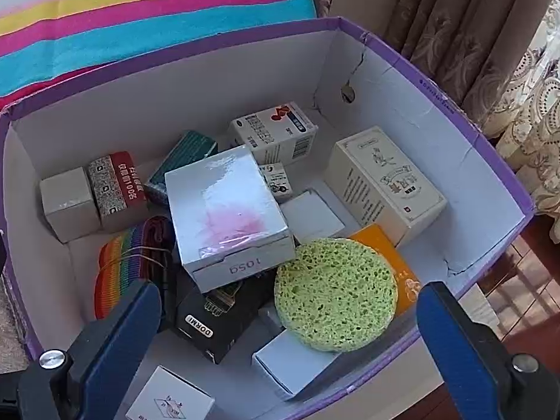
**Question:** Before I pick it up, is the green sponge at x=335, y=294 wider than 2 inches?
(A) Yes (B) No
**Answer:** A

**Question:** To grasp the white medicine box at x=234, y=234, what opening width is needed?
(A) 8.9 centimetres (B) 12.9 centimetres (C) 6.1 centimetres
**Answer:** C

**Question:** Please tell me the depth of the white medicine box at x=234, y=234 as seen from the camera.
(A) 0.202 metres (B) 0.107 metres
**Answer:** A

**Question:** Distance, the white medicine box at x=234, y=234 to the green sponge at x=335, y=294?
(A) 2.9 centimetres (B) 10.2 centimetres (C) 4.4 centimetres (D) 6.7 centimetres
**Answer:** D

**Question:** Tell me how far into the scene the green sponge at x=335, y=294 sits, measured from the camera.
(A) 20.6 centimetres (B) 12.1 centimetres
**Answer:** A

